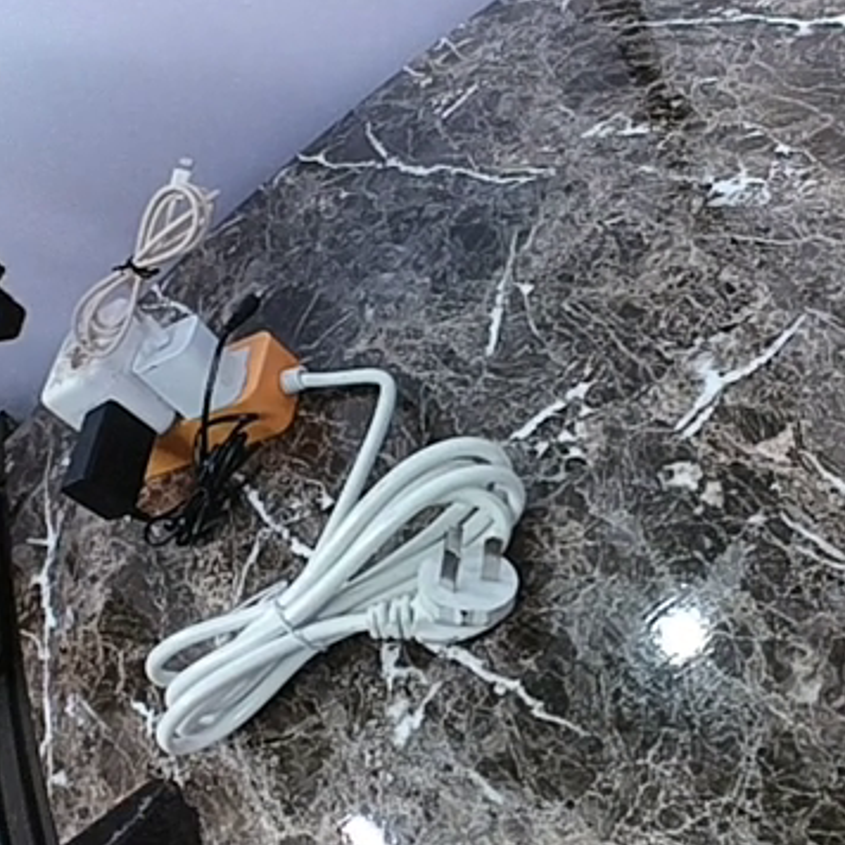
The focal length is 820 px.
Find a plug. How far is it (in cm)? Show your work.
Location: (466, 587)
Edges: (418, 584), (518, 588)
Apparent size = √((518 - 418)² + (588 - 584)²) = 100 px
Actual size ≈ 3.4 cm
Distance = focal length × actual size / apparent size = 820 × 3.4 / 100 = 27.9 cm
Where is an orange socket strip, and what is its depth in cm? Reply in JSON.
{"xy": [262, 402], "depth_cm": 39.9}
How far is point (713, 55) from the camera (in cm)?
45.2
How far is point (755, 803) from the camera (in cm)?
21.4
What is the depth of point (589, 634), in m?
0.270
